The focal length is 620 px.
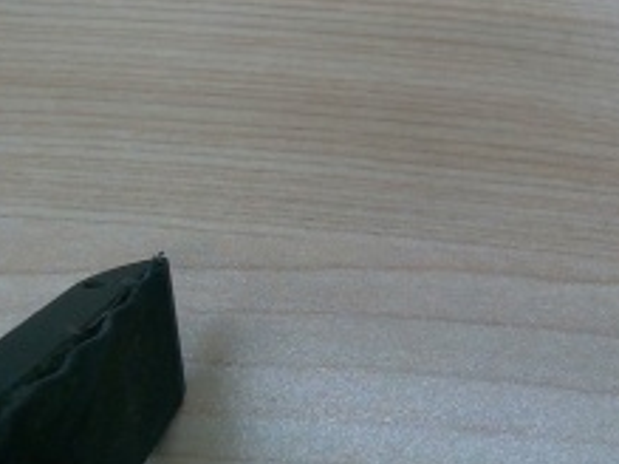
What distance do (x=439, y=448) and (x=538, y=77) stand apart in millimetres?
76

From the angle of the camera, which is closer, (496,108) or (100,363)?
(100,363)

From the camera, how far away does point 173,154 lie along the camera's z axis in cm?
12.5

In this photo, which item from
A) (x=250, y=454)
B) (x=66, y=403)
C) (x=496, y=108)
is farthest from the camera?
(x=496, y=108)

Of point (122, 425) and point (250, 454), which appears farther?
point (250, 454)

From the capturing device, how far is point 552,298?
0.326 ft

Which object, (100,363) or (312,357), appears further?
(312,357)

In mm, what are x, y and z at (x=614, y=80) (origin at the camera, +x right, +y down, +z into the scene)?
(62, -31, 118)

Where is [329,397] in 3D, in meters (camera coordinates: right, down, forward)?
(0.003, 0.026, 0.099)

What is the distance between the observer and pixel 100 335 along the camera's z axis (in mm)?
71

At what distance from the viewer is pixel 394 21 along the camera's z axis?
13.3 cm

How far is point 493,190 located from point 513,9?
47 millimetres

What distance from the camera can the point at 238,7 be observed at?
0.465 ft

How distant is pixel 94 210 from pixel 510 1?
96mm

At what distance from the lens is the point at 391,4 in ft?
0.45

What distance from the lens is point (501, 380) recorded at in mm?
95

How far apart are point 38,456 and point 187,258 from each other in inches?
2.15

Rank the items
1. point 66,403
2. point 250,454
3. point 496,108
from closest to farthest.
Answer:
1. point 66,403
2. point 250,454
3. point 496,108

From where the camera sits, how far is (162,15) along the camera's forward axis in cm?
14.4

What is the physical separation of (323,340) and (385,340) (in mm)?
10

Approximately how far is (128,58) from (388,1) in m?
0.06

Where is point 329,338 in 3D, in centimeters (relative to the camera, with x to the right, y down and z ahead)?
(0.4, 1.8, 10.3)

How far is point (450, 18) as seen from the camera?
0.13 m
